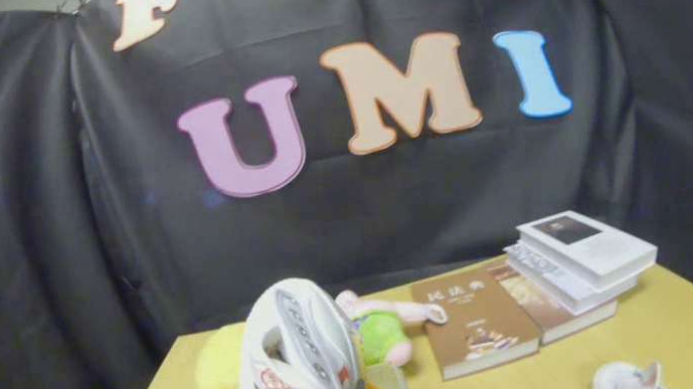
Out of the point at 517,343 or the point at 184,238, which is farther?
the point at 184,238

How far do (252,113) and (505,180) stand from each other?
63.9 cm

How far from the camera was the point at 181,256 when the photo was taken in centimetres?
78.7

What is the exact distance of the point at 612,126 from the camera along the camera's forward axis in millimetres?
721

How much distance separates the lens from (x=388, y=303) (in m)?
0.473

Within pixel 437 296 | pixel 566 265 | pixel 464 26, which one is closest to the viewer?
pixel 566 265

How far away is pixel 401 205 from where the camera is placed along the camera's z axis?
2.584ft

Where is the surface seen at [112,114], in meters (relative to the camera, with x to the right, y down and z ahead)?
(-0.619, -0.288, 0.702)

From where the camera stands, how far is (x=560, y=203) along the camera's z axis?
0.762 metres

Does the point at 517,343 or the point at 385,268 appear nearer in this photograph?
the point at 517,343

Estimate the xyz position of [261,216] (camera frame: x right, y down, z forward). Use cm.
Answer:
(-20.7, 5.6, 78.0)

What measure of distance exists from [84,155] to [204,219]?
0.422m

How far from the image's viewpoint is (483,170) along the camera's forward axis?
30.49 inches

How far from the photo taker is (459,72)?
0.729 metres

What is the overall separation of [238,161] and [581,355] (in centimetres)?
81.0

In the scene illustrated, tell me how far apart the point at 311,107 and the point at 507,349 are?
67.3 cm

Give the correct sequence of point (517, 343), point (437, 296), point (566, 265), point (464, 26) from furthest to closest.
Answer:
point (464, 26), point (437, 296), point (566, 265), point (517, 343)

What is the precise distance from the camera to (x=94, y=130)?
680mm

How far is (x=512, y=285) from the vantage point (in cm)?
51.7

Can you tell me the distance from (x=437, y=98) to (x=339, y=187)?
34.1 cm

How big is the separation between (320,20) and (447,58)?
0.316m

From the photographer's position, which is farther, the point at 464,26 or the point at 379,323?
the point at 464,26

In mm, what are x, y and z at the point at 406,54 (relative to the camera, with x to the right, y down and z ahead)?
(138, -393, 722)
